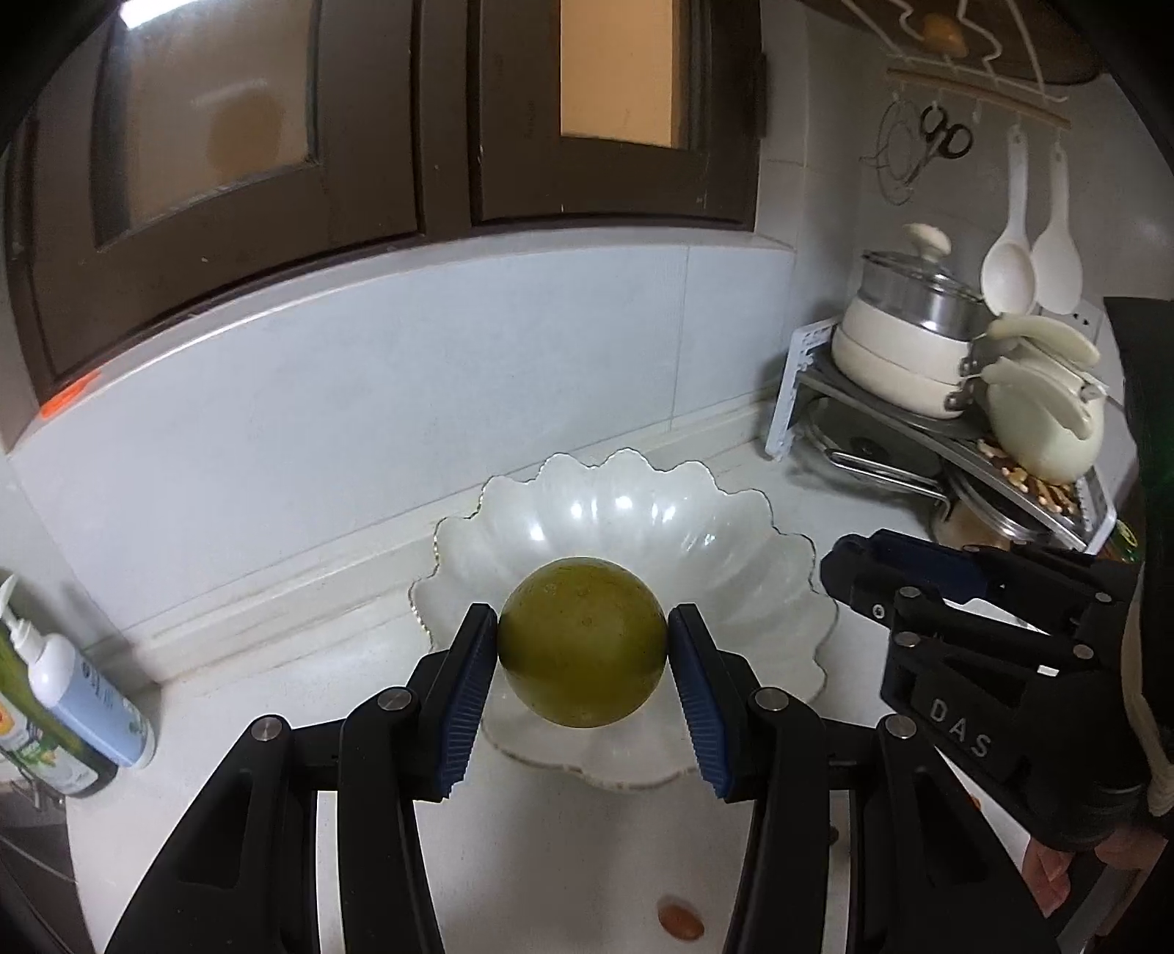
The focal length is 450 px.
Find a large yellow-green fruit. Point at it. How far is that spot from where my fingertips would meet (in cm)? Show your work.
Where the fingertips would meet: pixel (581, 615), depth ≈ 13.1 cm
Large yellow-green fruit: pixel (580, 630), depth ≈ 10.0 cm
Ahead = object depth - fingertip depth = 10.0 - 13.1 = -3.1 cm
Right of the fingertips ≈ 0.0 cm
Down from the fingertips ≈ -0.5 cm
Total distance = sqrt(ahead^2 + right^2 + down^2) = sqrt((-3.1)^2 + 0.0^2 + (-0.5)^2) = 3.1 cm
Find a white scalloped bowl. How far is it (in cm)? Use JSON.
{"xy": [703, 544], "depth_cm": 36.8}
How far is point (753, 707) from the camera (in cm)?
7.2
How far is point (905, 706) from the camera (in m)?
0.077
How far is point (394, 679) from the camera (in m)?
0.291
